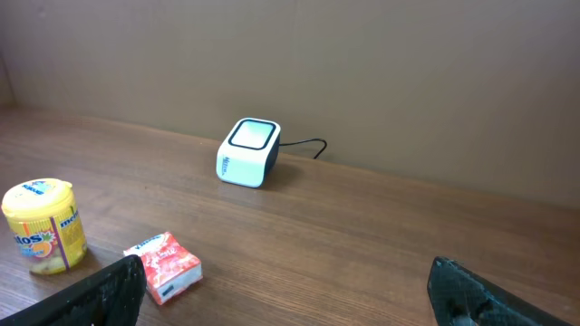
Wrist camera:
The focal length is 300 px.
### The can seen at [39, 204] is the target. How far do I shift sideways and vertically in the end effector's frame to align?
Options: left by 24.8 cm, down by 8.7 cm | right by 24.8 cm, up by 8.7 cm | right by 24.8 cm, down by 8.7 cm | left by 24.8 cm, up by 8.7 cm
left by 24.8 cm, down by 8.7 cm

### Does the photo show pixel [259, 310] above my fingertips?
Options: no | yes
no

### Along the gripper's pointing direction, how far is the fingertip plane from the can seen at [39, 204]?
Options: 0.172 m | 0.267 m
0.172 m

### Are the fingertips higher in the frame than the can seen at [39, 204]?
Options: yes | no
no

